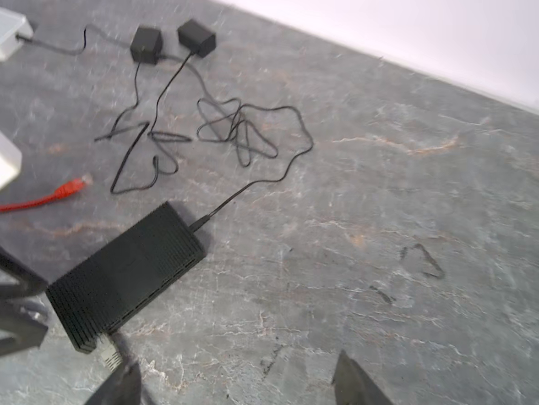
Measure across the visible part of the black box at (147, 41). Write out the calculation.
True span ≈ 5.2 cm
Opposite edges: (143, 62), (150, 27)
Span in the image = √((150 - 143)² + (62 - 27)²) = 36 px
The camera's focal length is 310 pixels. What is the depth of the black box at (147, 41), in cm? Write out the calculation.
Depth = focal length × true span / span in the image = 310 × 5.2 / 36 = 44.8 cm
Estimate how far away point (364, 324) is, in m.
0.31
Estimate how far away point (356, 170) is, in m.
0.40
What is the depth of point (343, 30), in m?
0.51
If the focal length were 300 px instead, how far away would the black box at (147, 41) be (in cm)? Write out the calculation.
Depth = focal length × true span / span in the image = 300 × 5.2 / 36 = 43.3 cm
